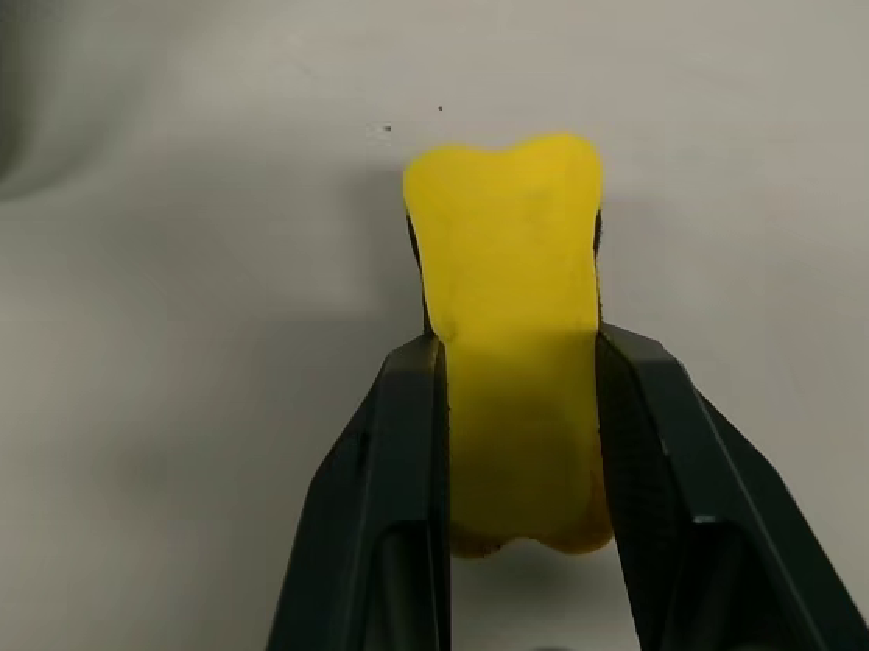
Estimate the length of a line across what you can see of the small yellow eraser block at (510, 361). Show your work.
Actual size: about 6.0 cm
Endpoints: (502, 151), (518, 537)
Size in the image = sqrt((518 - 502)^2 + (537 - 151)^2) = 386 px
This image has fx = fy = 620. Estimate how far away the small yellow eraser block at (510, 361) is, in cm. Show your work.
Depth = focal length * actual size / size in the image = 620 * 6.0 / 386 = 9.6 cm
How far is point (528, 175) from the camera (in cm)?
10.4
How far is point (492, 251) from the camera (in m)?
0.100
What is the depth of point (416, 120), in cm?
13.3
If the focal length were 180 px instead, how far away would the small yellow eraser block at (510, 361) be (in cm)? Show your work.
Depth = focal length * actual size / size in the image = 180 * 6.0 / 386 = 2.8 cm
